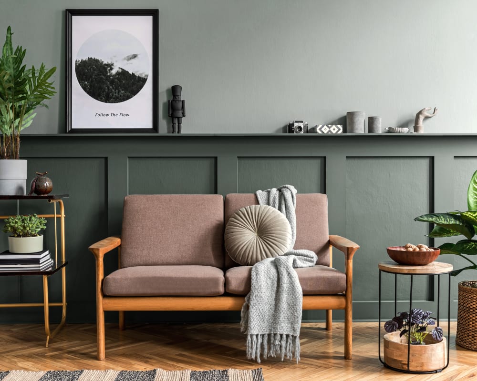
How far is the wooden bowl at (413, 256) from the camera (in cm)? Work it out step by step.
Edges: (386, 252), (439, 254)
Physical span ≈ 27.5 cm
Span in pixels = √((439 - 386)² + (254 - 252)²) = 53 px
Focal length ≈ 460 px
Depth = focal length · physical span / span in pixels = 460 · 27.5 / 53 = 238.7 cm
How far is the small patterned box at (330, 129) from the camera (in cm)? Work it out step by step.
Edges: (314, 129), (342, 129)
Physical span ≈ 20.0 cm
Span in pixels = 342 - 314 = 28 px
Depth = focal length · physical span / span in pixels = 460 · 20.0 / 28 = 328.6 cm
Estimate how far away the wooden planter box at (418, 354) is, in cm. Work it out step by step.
Edges: (383, 350), (447, 354)
Physical span ≈ 33.1 cm
Span in pixels = √((447 - 383)² + (354 - 350)²) = 64 px
Depth = focal length · physical span / span in pixels = 460 · 33.1 / 64 = 237.9 cm
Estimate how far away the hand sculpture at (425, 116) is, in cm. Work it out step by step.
Edges: (435, 107), (415, 133)
Physical span ≈ 22.8 cm
Span in pixels = √((435 - 415)² + (133 - 107)²) = 33 px
Depth = focal length · physical span / span in pixels = 460 · 22.8 / 33 = 317.8 cm
